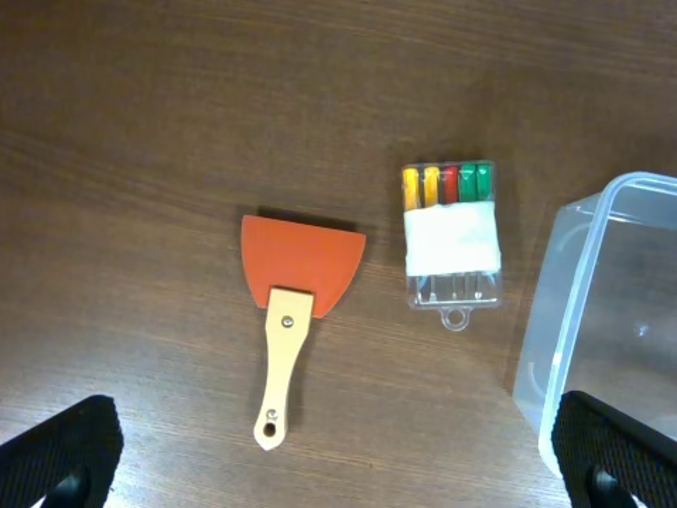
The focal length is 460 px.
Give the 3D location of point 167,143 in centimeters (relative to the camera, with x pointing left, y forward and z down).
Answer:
(14.2, 38.1, -9.1)

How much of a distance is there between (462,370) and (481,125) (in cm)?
19.5

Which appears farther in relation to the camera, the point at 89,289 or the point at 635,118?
the point at 89,289

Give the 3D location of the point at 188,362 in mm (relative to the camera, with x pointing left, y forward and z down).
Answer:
(125, 381, 91)

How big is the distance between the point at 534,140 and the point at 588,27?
0.098 metres

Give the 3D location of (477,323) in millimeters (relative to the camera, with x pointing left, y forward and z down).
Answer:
(-110, 364, 55)

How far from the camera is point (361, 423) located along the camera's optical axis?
0.371 metres

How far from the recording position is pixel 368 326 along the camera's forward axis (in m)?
0.370

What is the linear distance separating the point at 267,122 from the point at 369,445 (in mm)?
275

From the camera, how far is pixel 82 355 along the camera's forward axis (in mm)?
388

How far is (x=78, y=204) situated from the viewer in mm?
387

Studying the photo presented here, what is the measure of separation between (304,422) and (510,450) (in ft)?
0.549

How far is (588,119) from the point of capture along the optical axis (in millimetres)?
357

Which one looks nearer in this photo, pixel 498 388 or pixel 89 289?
pixel 498 388

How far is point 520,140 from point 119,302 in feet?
1.159

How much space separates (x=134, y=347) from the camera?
38.4cm

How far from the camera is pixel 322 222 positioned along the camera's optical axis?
0.372 meters

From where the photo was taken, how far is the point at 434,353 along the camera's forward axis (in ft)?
1.202

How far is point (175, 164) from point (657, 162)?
0.384 m

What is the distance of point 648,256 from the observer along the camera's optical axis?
0.354 metres
